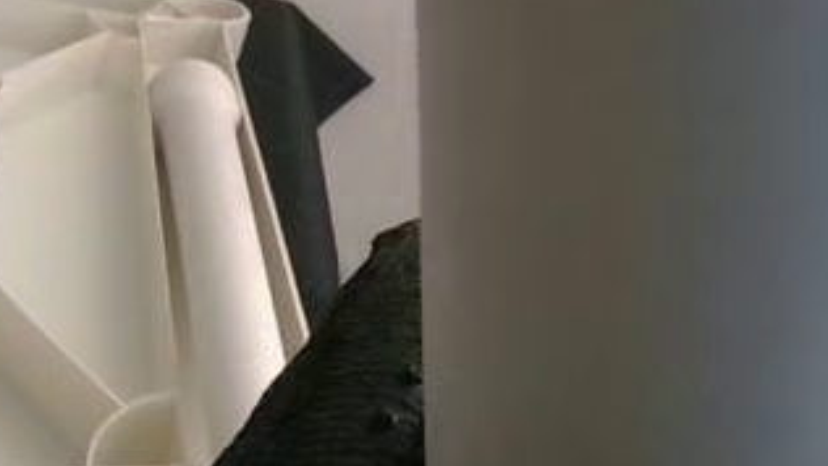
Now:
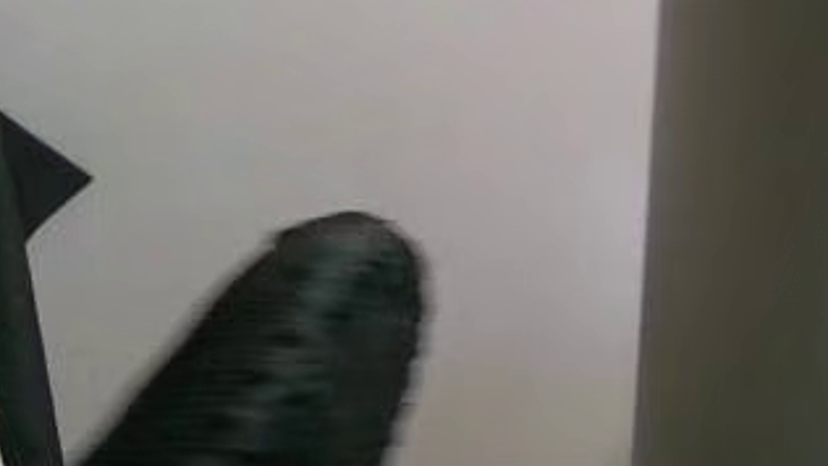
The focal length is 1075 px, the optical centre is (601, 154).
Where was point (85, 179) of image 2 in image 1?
[368, 79]
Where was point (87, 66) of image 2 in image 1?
out of view
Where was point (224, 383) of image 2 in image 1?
on the gripper
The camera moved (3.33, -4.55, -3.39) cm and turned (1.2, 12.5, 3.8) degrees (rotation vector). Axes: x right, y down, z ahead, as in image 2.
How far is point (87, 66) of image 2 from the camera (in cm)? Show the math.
In image 1: out of view, so can't triangulate
Depth ≈ 81.1 cm
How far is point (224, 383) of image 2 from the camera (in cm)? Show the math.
In image 1: it moves with the camera, so can't triangulate
Depth ≈ 6.9 cm
